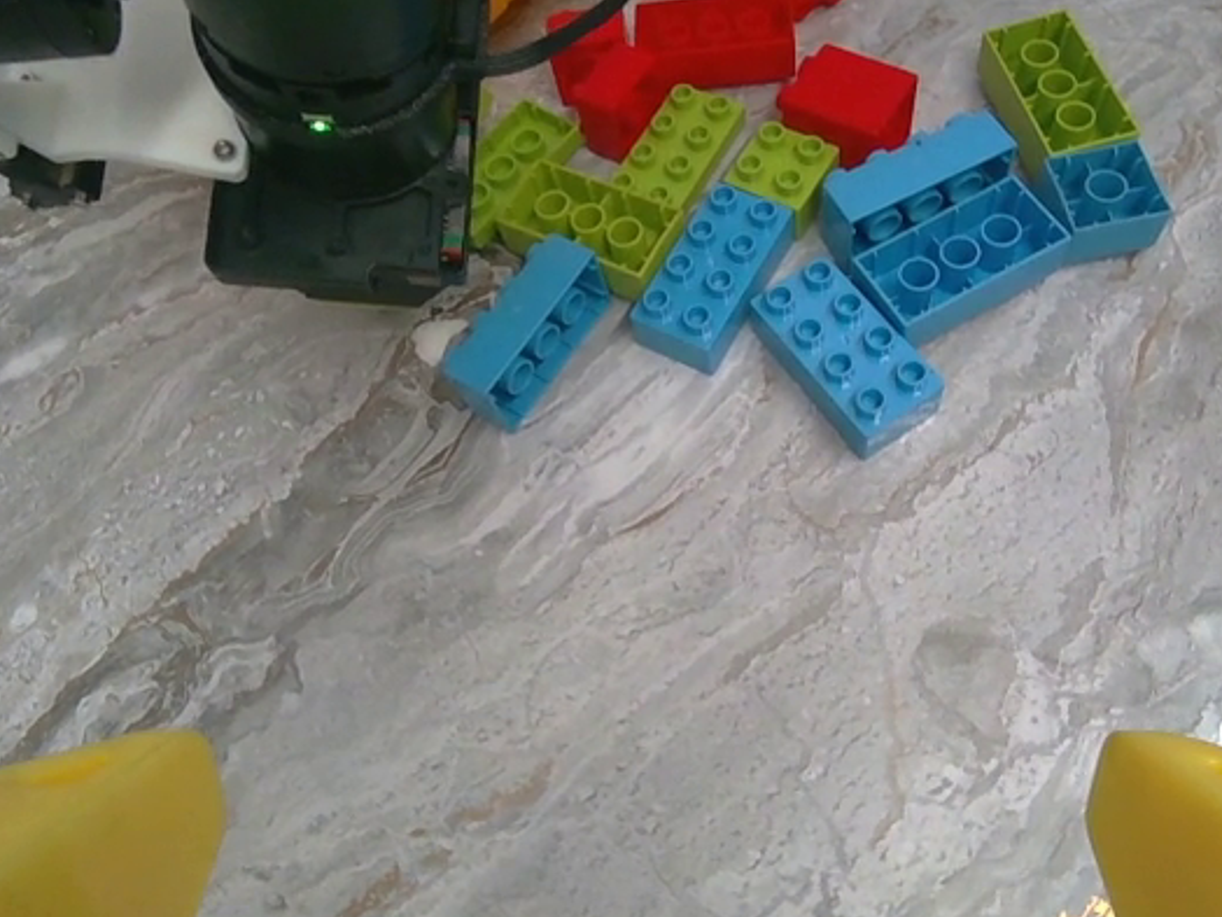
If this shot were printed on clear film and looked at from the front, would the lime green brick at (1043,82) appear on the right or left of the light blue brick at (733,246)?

right

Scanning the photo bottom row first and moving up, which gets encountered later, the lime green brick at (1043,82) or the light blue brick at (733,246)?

the lime green brick

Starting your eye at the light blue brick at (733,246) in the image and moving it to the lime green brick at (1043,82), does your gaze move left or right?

right

